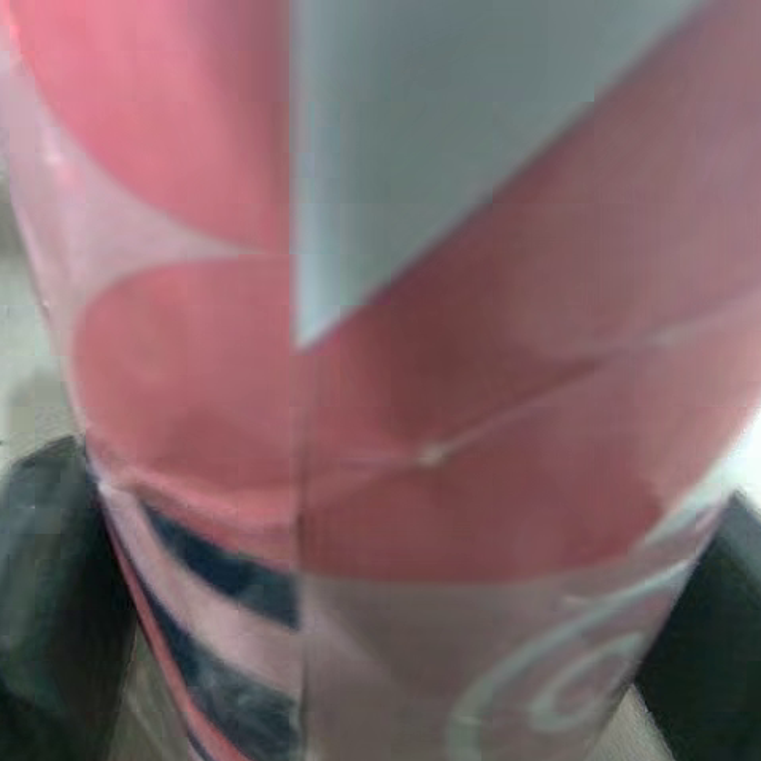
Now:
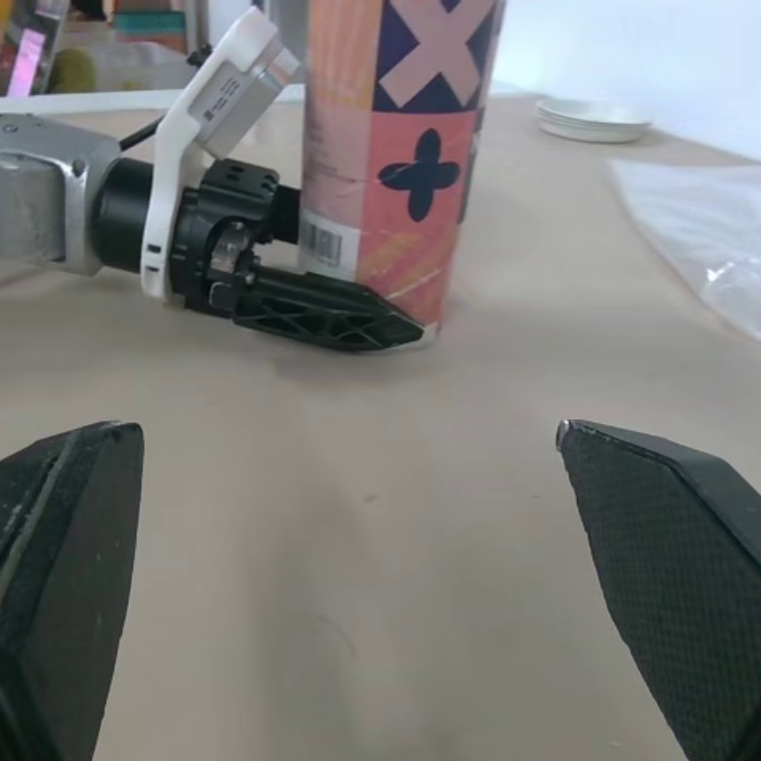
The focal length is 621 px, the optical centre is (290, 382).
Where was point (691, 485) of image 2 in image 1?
on the gripper
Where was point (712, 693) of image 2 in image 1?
on the gripper
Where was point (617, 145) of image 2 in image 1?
out of view
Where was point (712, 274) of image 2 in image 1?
out of view
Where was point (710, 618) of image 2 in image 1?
on the gripper
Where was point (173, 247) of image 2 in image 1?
moved
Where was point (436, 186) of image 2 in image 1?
moved
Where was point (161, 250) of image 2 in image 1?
moved
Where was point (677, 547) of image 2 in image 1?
on the gripper
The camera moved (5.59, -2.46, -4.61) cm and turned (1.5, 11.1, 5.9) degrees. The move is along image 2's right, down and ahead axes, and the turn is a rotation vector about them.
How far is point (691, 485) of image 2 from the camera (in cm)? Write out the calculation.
In image 1: it moves with the camera, so can't triangulate
Depth ≈ 7.2 cm
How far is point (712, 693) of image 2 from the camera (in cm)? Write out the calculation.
In image 1: it moves with the camera, so can't triangulate
Depth ≈ 6.6 cm
